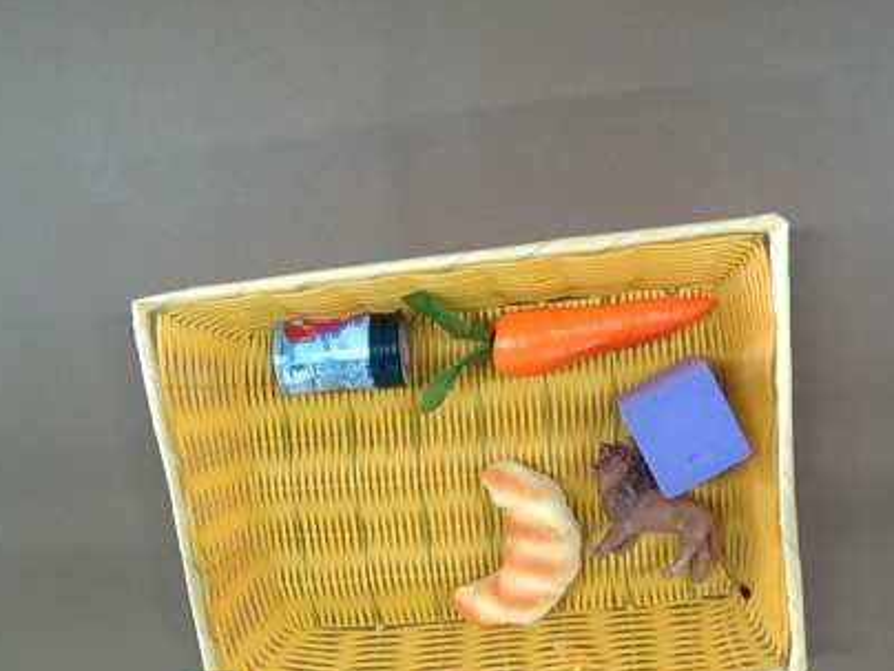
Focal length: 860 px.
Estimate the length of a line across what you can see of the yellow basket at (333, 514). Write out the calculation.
Real size ≈ 38.5 cm
Edge pixels: (175, 524), (790, 447)
Size in pixels = sqrt((790 - 175)^2 + (524 - 447)^2) = 620 px
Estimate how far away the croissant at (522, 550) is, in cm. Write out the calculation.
Real size ≈ 10.4 cm
Edge pixels: (505, 622), (542, 474)
Size in pixels = sqrt((542 - 505)^2 + (622 - 474)^2) = 153 px
Distance = focal length * real size / size in pixels = 860 * 10.4 / 153 = 58.5 cm
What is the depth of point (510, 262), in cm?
49.9
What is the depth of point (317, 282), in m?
0.502
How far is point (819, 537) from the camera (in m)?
0.588
